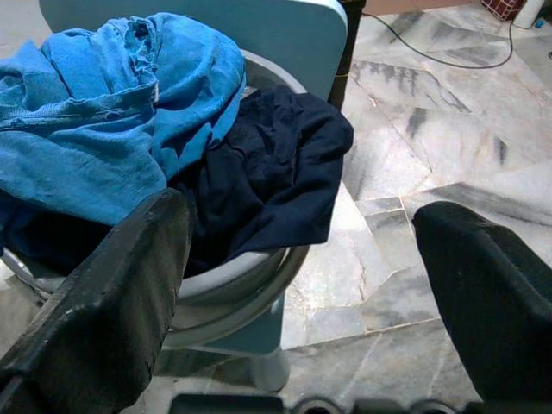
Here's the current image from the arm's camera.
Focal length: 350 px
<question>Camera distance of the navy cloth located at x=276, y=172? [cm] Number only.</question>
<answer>31.1</answer>
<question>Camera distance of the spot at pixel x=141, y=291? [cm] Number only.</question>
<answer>6.7</answer>
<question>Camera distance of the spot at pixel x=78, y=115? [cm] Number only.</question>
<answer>23.8</answer>
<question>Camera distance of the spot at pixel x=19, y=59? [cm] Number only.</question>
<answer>25.2</answer>
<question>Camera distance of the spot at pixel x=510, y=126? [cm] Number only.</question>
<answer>120.9</answer>
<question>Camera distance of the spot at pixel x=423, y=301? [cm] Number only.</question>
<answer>85.7</answer>
